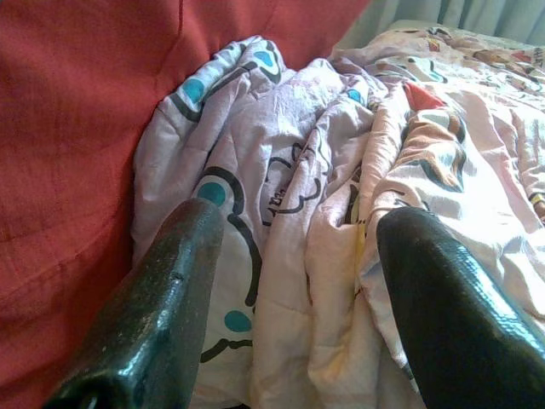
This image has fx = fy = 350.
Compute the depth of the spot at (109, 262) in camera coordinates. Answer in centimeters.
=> 32.4cm.
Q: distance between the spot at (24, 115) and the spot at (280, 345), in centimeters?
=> 24.7cm.
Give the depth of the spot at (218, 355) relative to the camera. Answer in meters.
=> 0.340m.
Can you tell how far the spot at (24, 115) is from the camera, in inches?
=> 6.8in.
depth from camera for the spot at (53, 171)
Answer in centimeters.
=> 21.4cm.
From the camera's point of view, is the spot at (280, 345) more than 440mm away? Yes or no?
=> No.
